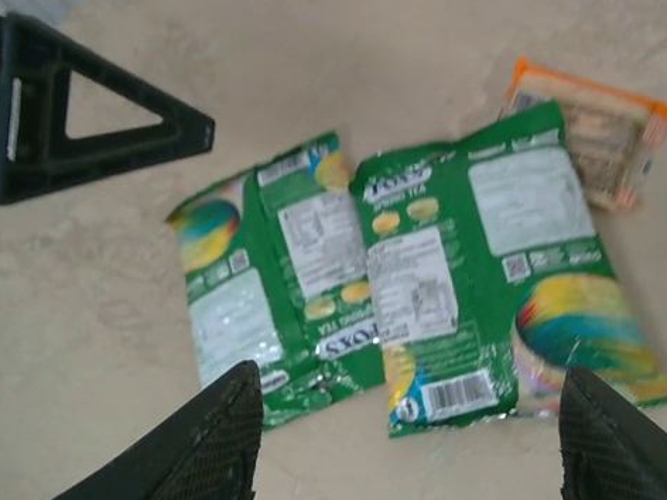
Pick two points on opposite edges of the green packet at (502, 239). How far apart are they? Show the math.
Physical size: about 15.9 cm
Edges: (485, 129), (530, 415)
Apparent size = sqrt((530 - 485)^2 + (415 - 129)^2) = 290 px
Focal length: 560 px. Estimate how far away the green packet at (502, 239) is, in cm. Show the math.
Depth = focal length * physical size / apparent size = 560 * 15.9 / 290 = 30.7 cm
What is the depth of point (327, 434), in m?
0.303
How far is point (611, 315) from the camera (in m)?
0.267
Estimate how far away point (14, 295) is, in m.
0.424
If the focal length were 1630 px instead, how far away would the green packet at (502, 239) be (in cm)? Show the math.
Depth = focal length * physical size / apparent size = 1630 * 15.9 / 290 = 89.4 cm
